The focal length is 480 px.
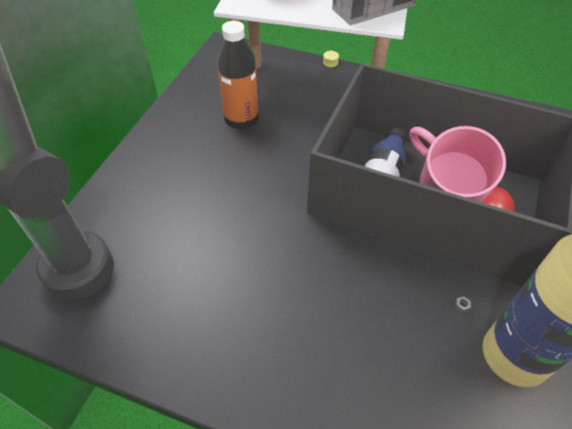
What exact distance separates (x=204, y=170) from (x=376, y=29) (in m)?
0.322

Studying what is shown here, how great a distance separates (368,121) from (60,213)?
0.473m

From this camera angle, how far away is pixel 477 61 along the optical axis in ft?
7.232

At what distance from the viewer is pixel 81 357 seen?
0.554 meters

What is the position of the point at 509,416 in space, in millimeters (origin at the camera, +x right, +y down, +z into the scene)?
(238, 215, 515)

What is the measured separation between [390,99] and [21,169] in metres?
0.504

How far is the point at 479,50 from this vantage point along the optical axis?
2.253 metres

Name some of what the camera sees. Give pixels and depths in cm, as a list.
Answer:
- mug (461, 161): 63.6 cm
- bottle (237, 78): 71.0 cm

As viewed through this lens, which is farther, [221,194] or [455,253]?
[221,194]

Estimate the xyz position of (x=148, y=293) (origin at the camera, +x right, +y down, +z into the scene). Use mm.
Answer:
(-173, 99, 604)

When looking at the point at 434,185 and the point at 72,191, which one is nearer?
the point at 434,185

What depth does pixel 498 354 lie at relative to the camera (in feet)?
1.719

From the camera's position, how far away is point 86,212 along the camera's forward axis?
2.241 ft

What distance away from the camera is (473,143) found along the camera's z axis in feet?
1.970

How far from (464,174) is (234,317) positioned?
1.140ft

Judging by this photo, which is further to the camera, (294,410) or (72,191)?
(72,191)

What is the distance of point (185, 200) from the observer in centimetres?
69.7

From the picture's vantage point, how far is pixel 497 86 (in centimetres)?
209.2
